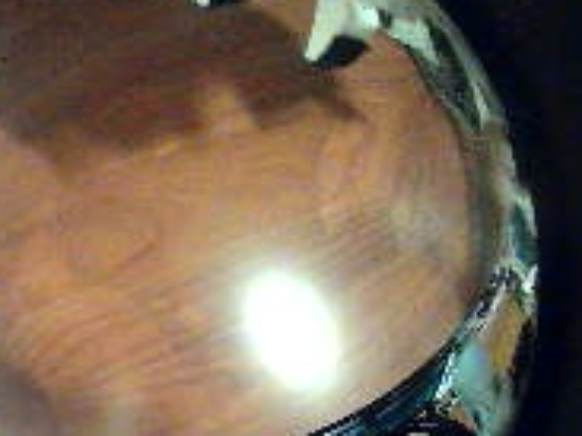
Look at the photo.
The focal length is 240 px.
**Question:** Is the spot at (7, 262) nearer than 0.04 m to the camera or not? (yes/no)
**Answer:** No

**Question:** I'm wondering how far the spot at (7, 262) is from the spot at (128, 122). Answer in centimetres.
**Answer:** 9.0 cm

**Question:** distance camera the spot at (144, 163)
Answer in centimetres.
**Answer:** 8.6 cm

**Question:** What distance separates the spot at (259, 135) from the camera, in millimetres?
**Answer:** 108 mm

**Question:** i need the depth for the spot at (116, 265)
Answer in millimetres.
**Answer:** 83 mm

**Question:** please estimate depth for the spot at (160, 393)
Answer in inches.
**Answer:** 4.0 in

